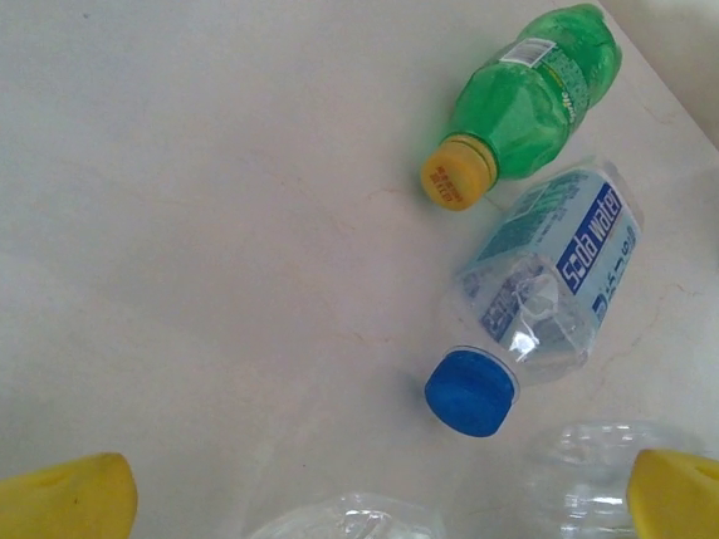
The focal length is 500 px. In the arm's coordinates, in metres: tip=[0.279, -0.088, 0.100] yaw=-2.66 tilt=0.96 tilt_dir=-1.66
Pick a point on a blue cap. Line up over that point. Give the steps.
Blue cap: at (469, 391)
Spot straight below the gripper: (217, 468)
Error right in the picture ~ 0.076 m
Error up in the picture ~ 0.025 m
Picture right, in the arm's axes = (cos(yaw), sin(yaw)) = (cos(-2.66), sin(-2.66)) = (-0.886, -0.463)
Picture up, in the arm's axes = (-sin(yaw), cos(yaw)) = (0.463, -0.886)
Move = error right * picture right + error up * picture up = 0.076 * (-0.886, -0.463) + 0.025 * (0.463, -0.886) = (-0.056, -0.057) m
Goal = tip + move = (0.279, -0.088) + (-0.056, -0.057) = (0.223, -0.145) m
Distance to move = sqrt((-0.056)**2 + (-0.057)**2) = 0.080 m
Lined up before moving (within 0.02 m)? 0.080 >= 0.02, so no
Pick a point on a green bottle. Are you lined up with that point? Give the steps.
Green bottle: at (519, 106)
Spot straight below the gripper: (217, 468)
Error right in the picture ~ 0.108 m
Error up in the picture ~ 0.155 m
Picture right, in the arm's axes = (cos(yaw), sin(yaw)) = (cos(-2.66), sin(-2.66)) = (-0.886, -0.463)
Picture up, in the arm's axes = (-sin(yaw), cos(yaw)) = (0.463, -0.886)
Move = error right * picture right + error up * picture up = 0.108 * (-0.886, -0.463) + 0.155 * (0.463, -0.886) = (-0.024, -0.187) m
Goal = tip + move = (0.279, -0.088) + (-0.024, -0.187) = (0.255, -0.275) m
Distance to move = sqrt((-0.024)**2 + (-0.187)**2) = 0.189 m
Lined up (within 0.02 m)? 0.189 >= 0.02, so no
